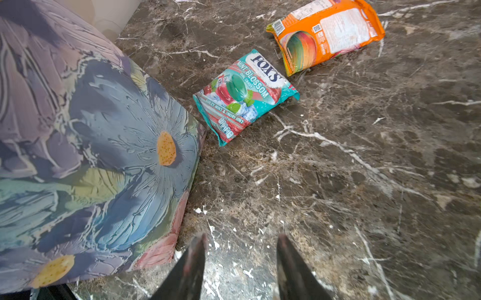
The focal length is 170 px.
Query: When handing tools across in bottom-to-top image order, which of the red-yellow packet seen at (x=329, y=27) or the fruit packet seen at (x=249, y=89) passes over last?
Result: the red-yellow packet
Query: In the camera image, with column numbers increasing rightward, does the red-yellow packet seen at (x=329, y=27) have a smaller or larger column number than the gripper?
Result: larger
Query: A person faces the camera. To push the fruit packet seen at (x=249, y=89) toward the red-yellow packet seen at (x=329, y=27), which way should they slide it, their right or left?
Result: left
